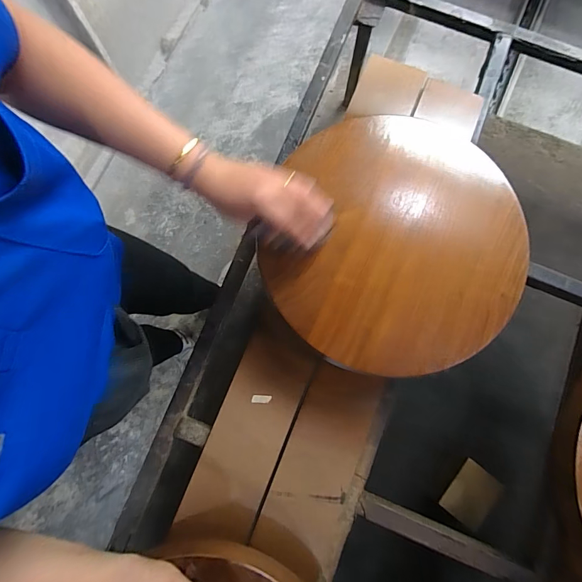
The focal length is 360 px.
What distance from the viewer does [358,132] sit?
0.58m

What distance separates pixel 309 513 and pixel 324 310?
320 mm

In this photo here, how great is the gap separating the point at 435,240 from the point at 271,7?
1.67 meters

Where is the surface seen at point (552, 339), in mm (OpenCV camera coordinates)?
(670, 123, 929)

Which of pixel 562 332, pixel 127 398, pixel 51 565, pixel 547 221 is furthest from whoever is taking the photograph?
pixel 547 221

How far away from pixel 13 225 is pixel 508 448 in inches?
42.33

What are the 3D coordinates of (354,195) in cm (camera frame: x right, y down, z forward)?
(10.1, -15.3, 58.0)

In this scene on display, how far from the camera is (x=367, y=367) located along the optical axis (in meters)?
0.52

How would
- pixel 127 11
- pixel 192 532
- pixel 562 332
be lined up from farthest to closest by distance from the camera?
pixel 127 11, pixel 562 332, pixel 192 532

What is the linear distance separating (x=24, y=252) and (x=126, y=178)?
1417mm

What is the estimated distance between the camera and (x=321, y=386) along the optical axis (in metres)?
0.61

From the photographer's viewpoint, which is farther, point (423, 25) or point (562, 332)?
point (423, 25)

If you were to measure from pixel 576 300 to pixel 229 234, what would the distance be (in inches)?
44.20

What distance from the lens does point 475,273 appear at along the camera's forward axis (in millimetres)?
554

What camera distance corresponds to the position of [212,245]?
143.7 centimetres

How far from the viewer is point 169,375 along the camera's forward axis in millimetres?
1331

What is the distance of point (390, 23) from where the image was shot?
161.2 centimetres

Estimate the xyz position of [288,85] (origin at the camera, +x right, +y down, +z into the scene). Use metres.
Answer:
(-0.010, -0.887, 1.567)

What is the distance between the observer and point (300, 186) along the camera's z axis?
47.2cm

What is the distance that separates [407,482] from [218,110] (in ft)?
4.96

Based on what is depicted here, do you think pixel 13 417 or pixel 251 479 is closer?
pixel 13 417

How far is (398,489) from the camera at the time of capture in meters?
0.83

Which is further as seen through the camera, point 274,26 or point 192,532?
point 274,26
